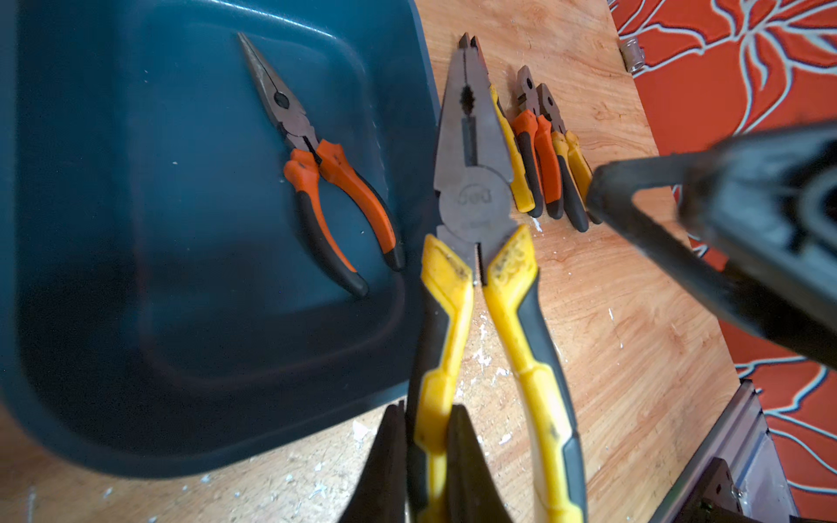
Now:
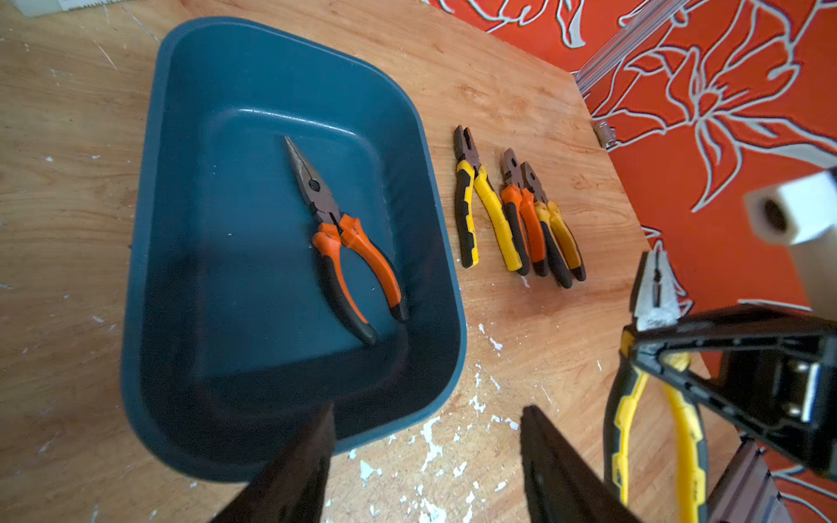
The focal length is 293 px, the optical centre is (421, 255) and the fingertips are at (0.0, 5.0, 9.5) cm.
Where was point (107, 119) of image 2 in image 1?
out of view
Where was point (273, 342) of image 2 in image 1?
[239, 295]
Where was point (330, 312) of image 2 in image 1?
[309, 259]
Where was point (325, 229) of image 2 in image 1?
[299, 158]
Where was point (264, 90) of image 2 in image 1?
out of view
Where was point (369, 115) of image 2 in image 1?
[352, 13]
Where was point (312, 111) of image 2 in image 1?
[276, 3]
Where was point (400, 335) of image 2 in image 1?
[395, 286]
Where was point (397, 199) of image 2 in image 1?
[389, 124]
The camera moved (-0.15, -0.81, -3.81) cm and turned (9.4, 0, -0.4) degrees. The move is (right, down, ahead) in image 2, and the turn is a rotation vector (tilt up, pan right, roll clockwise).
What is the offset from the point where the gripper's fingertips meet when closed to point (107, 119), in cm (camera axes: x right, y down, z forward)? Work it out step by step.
Match in image 1: out of view, so can't triangulate
Depth by eye ≈ 19.0 cm
Right of the camera ≈ -20.4 cm
Down from the camera ≈ -8.3 cm
Offset = (right, down, depth) - fingertips = (-20.4, -8.3, 19.0) - (0.0, 5.0, 9.5) = (-20.4, -13.3, 9.5) cm
Is that point where the fingertips would close? no
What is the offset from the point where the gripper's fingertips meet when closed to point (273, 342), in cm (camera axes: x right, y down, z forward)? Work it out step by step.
Match in image 1: (239, 295)
Lens distortion: small
With the camera's turn undone = (239, 295) rotated by (-9.4, 0, 0.4) degrees = (232, 344)
Parallax in x = 232 - 273 = -41 px
Pixels from centre = 232 - 421 = -189 px
Depth = (focal length · move right - pixels from centre · move ahead) / parallax = (293 · (-0.15) - (-189) · (-3.81)) / (-41) = (-43.95 - 720.09) / (-41) = -764.04 / (-41) = 18.6 cm
Right of the camera ≈ -9.4 cm
Down from the camera ≈ 5.2 cm
Offset = (right, down, depth) - fingertips = (-9.4, 5.2, 18.6) - (0.0, 5.0, 9.5) = (-9.4, 0.2, 9.1) cm
Is that point where the fingertips would close? no
